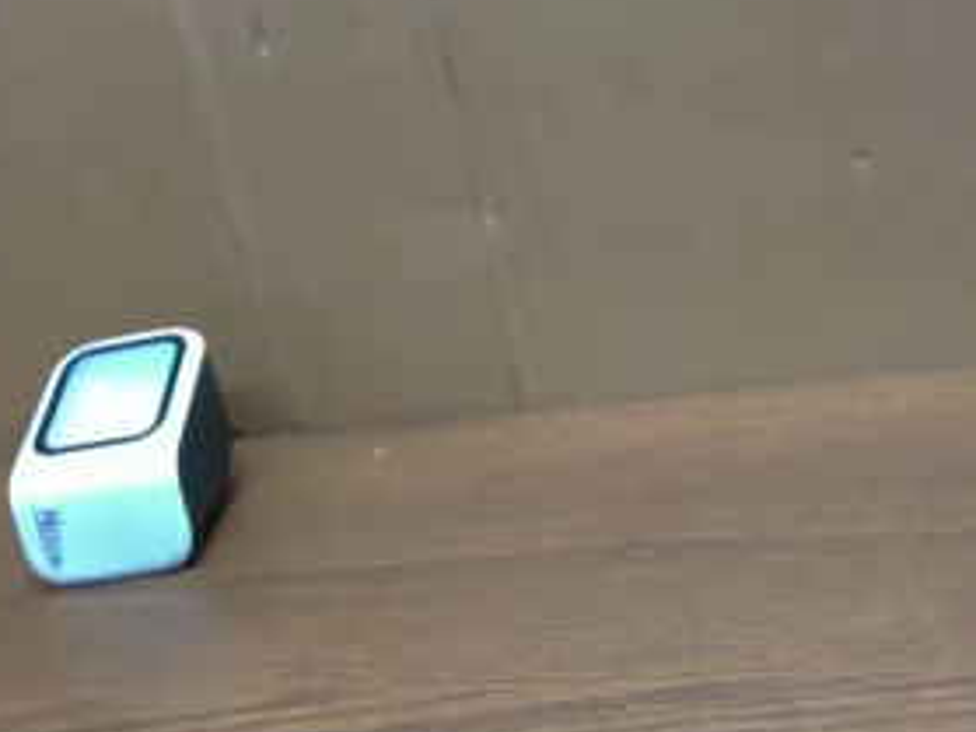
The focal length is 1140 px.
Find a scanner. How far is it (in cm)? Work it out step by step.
Position in the image: (124, 460)
Edges: (8, 479), (231, 438)
Apparent span = √((231 - 8)² + (479 - 438)²) = 227 px
True span ≈ 11.7 cm
Depth = focal length × true span / apparent span = 1140 × 11.7 / 227 = 58.8 cm
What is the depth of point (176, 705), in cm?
46.1
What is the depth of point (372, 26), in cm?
58.4
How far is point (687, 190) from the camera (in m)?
0.59
